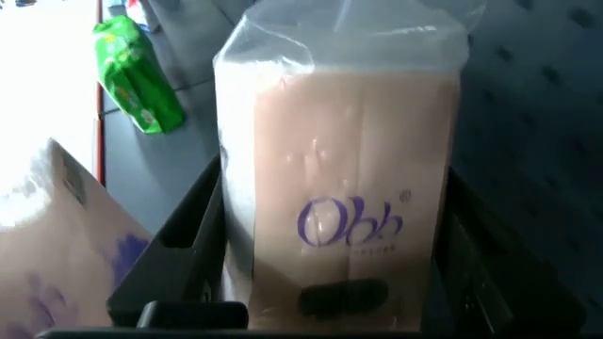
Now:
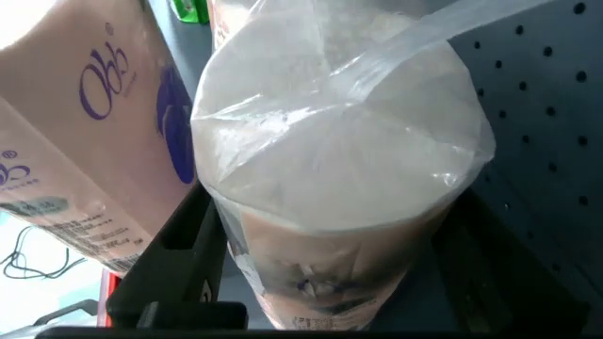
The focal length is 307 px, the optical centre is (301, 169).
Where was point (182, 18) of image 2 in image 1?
[145, 130]
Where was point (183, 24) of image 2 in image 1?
[147, 135]
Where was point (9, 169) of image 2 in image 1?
out of view
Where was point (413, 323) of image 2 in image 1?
out of view
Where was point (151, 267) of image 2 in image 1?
on the gripper
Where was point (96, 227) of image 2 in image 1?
out of view
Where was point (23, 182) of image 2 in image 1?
out of view
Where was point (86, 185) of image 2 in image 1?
out of view
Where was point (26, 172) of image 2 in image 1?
out of view
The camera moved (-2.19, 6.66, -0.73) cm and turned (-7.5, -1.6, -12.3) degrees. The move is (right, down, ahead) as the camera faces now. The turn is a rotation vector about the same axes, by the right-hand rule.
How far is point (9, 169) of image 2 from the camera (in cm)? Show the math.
In image 1: out of view, so can't triangulate
Depth by eye ≈ 11.1 cm
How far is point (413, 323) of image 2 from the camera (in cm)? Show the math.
In image 1: out of view, so can't triangulate
Depth by eye ≈ 20.9 cm
